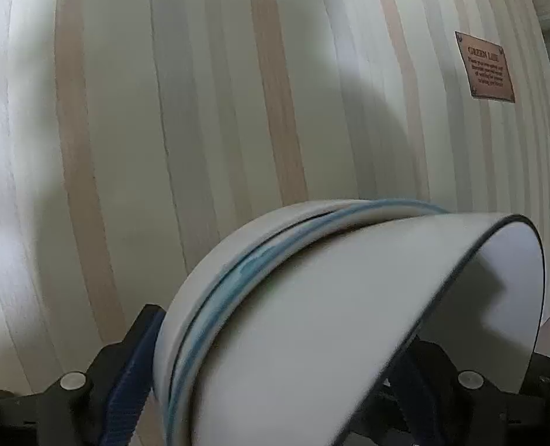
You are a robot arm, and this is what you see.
<question>Where along the depth axis is the spot at pixel 312,266, counting from the camera? No need to be exact.</question>
<answer>7 cm</answer>
<question>Give me the range from the camera to the spot at pixel 448,192. No need to be exact.</question>
<answer>21 cm</answer>
<question>Compute the norm of the vector from the spot at pixel 210,174 to the spot at pixel 10,184. No need to be exact.</question>
<answer>8 cm</answer>
<question>Depth reading at the spot at pixel 123,100? No need to be exact.</question>
<answer>12 cm</answer>
<question>What's the depth to the spot at pixel 10,184? No need to be exact.</question>
<answer>11 cm</answer>
<question>If I drew a straight line from the spot at pixel 38,89 to the spot at pixel 448,192, how long would it be? No need to be exact.</question>
<answer>22 cm</answer>
<question>How far is it from the spot at pixel 312,266 over to the spot at pixel 3,237? No need to be exact.</question>
<answer>12 cm</answer>
